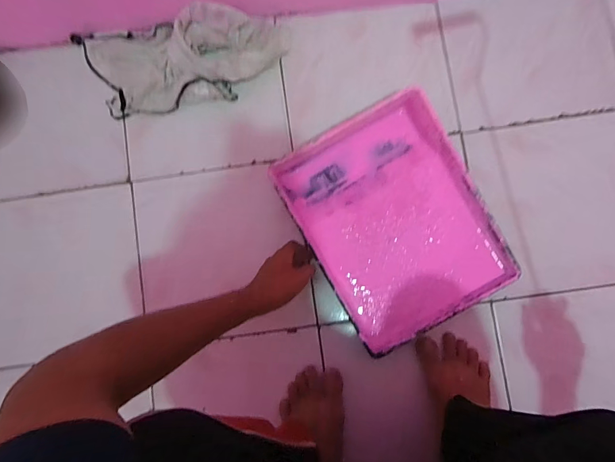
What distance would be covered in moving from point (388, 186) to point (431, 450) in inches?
16.63

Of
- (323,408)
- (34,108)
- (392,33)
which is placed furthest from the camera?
(34,108)

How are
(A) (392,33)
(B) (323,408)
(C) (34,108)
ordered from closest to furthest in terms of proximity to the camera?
1. (B) (323,408)
2. (A) (392,33)
3. (C) (34,108)

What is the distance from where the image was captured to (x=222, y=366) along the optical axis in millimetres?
658

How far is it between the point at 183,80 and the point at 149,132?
0.395 feet

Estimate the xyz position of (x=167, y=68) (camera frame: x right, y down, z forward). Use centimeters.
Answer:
(-24.7, -28.6, 64.7)

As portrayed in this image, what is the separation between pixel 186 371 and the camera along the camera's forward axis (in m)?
0.634

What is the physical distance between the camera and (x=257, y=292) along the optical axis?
47.1 cm

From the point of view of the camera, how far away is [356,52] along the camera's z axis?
659mm

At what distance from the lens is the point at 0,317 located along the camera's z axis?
2.172 ft

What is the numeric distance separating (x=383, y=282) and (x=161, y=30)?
0.613 meters

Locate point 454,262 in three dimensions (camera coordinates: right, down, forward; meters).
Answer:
(0.243, 0.052, 0.603)

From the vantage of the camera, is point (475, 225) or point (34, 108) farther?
point (34, 108)

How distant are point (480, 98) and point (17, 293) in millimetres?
918

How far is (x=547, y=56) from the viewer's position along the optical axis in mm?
658

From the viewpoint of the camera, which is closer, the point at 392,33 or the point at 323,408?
the point at 323,408

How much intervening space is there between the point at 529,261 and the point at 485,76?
0.336 m

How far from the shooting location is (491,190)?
25.24 inches

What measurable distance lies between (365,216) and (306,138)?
18.2cm

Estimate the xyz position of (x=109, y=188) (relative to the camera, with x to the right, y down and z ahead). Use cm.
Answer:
(-36.2, -7.8, 66.9)

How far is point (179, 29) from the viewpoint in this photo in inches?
23.11

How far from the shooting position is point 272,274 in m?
0.492
